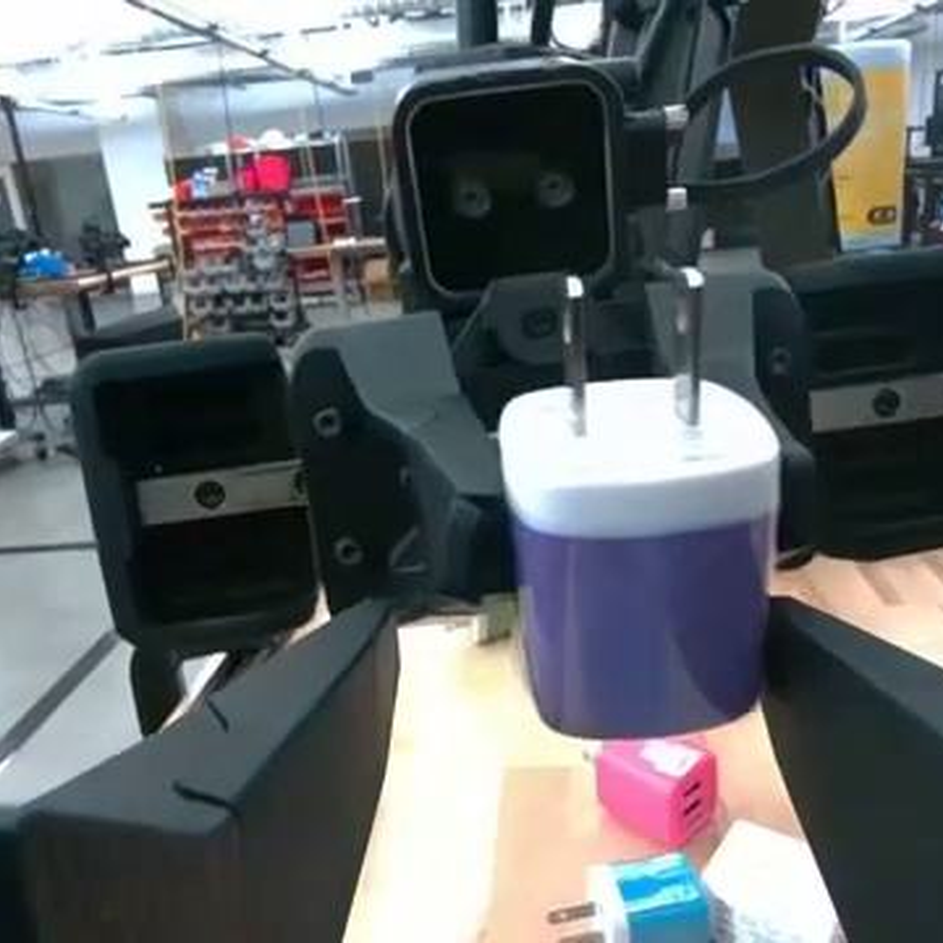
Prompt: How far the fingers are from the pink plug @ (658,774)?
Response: The fingertips are 9.6 inches from the pink plug @ (658,774).

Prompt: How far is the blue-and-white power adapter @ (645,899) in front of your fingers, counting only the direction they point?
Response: Still 4.6 inches.

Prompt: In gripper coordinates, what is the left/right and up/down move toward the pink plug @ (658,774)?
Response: The in-plane displacement from the gripper axis to the pink plug @ (658,774) amounts to 1.9 inches right and 6.5 inches down.

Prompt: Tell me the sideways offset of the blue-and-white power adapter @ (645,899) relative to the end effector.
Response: 1.4 inches right, approximately.

